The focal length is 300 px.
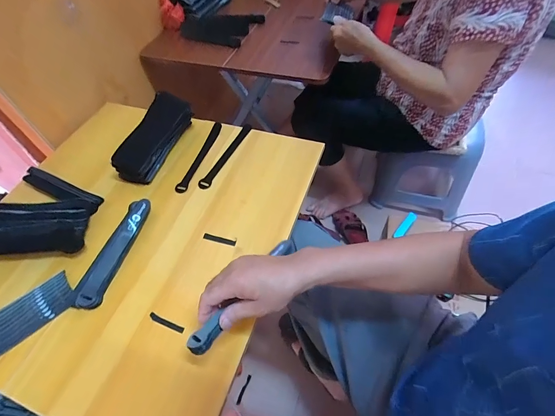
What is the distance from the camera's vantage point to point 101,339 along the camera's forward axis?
44.5cm

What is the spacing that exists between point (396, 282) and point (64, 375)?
18.15 inches

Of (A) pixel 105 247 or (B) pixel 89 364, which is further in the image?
(A) pixel 105 247

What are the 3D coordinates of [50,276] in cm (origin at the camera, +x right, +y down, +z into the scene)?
(-38.6, 11.6, 51.7)

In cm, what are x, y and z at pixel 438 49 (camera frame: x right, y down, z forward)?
(35.2, -34.8, 66.6)

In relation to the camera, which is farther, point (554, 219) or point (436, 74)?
point (436, 74)

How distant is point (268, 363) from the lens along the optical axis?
0.83 meters

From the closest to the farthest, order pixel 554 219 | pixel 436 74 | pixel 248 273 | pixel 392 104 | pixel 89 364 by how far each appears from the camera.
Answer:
pixel 554 219
pixel 248 273
pixel 89 364
pixel 436 74
pixel 392 104

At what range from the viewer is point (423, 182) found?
101.0 centimetres

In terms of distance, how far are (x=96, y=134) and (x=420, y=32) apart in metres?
0.82

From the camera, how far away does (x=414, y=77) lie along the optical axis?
0.61 m

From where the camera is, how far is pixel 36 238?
1.656 ft

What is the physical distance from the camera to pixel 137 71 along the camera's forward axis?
1128mm

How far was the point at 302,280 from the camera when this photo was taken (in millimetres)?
368

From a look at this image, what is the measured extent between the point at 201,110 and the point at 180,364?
0.86 m

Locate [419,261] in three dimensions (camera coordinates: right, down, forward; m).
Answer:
(0.176, 0.067, 0.377)

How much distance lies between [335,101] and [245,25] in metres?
0.39

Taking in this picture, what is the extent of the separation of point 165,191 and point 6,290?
0.985 ft

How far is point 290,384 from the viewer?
78.9cm

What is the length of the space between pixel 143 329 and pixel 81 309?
108 millimetres

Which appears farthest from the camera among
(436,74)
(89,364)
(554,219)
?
(436,74)

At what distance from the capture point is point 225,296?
1.197 ft

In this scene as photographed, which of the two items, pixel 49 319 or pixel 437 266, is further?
pixel 49 319
